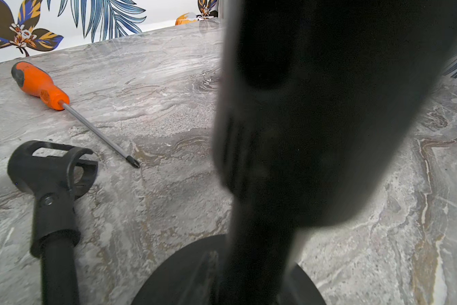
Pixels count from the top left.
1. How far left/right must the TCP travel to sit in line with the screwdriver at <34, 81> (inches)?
9.7 in left
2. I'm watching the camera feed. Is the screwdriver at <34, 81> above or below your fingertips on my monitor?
above
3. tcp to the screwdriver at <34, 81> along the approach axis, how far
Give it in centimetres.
21.0 cm
